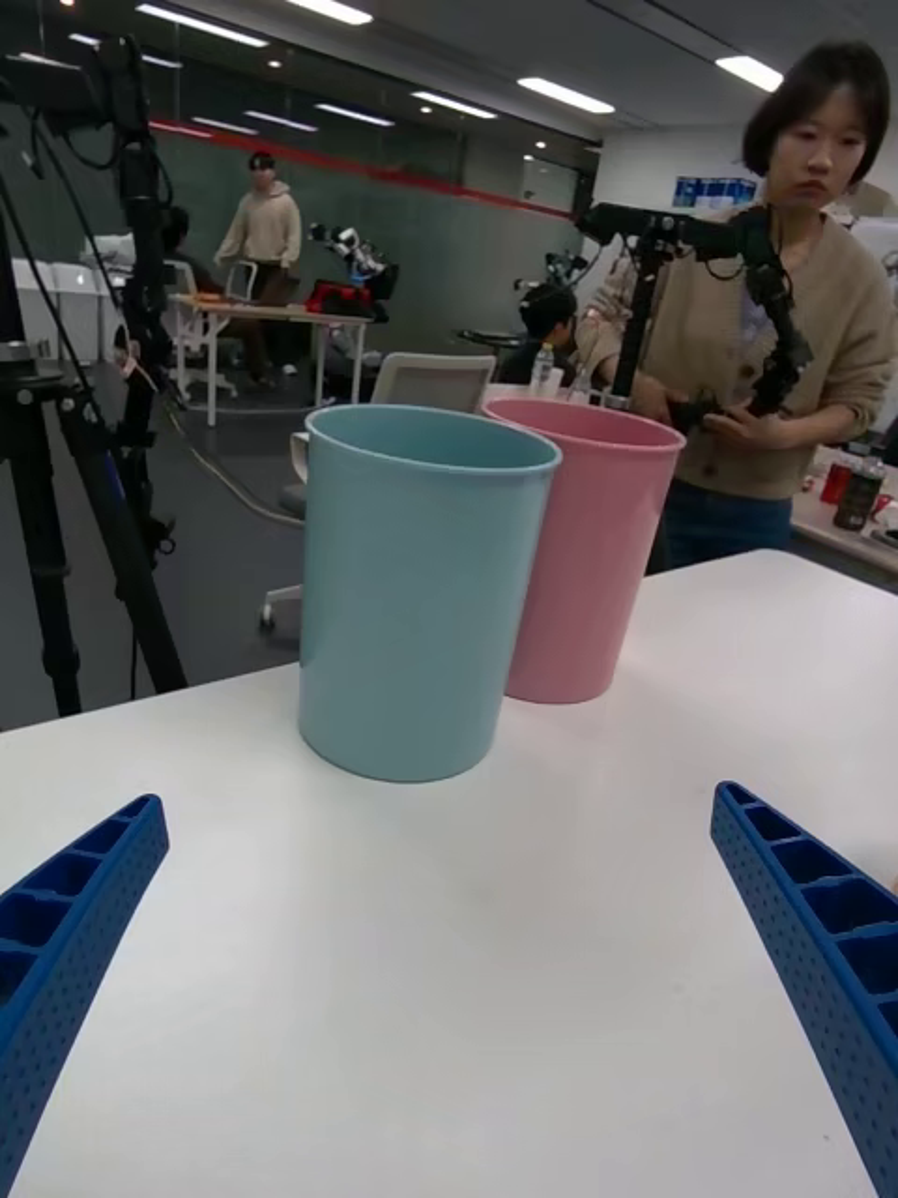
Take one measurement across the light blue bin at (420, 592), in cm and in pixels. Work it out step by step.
Actual size ≈ 13.3 cm
Opposite edges: (304, 590), (524, 597)
Apparent size = √((524 - 304)² + (597 - 590)²) = 220 px
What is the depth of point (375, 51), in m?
4.787
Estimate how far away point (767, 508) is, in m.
1.384
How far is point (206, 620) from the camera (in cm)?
227.0
